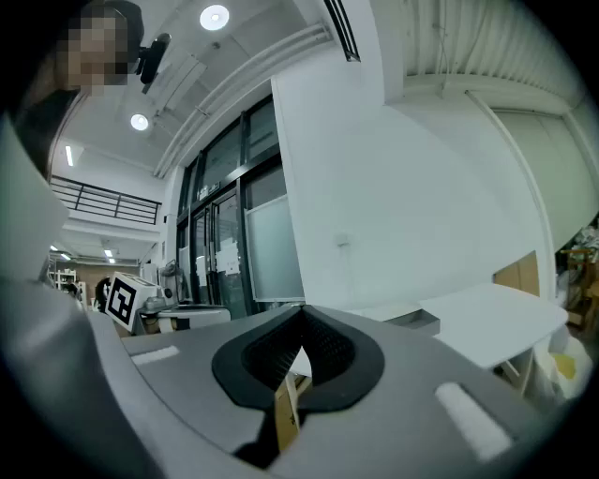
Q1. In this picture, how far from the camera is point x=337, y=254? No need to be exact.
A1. 100 centimetres.

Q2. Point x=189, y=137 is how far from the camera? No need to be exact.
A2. 283 centimetres.

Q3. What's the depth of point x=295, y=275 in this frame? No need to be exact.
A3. 148 centimetres.

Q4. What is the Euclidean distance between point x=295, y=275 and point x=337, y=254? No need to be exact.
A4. 63 centimetres.

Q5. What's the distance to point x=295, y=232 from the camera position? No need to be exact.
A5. 117 centimetres.

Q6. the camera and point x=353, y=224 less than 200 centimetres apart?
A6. Yes.

